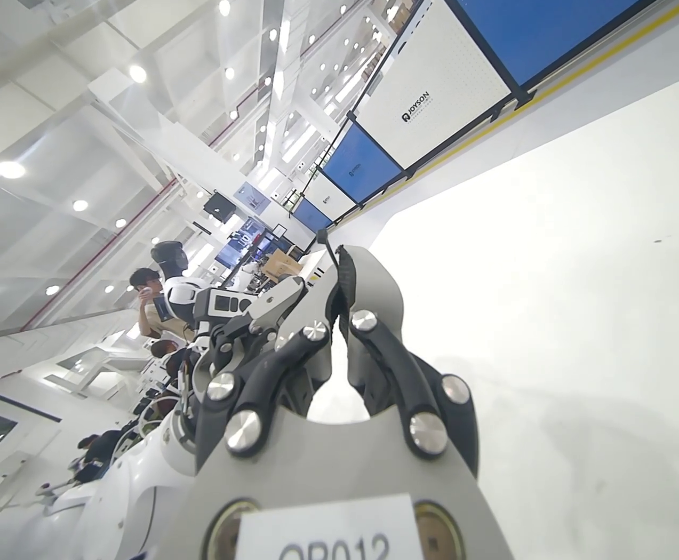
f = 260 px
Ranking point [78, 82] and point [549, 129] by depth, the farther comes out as point [78, 82].
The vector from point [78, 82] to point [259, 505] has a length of 472cm.
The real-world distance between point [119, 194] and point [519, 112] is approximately 599cm.
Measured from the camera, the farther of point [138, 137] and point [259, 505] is point [138, 137].
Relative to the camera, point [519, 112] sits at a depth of 169cm.
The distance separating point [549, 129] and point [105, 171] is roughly 583cm.
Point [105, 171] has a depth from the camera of 393cm.
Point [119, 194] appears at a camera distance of 434cm.
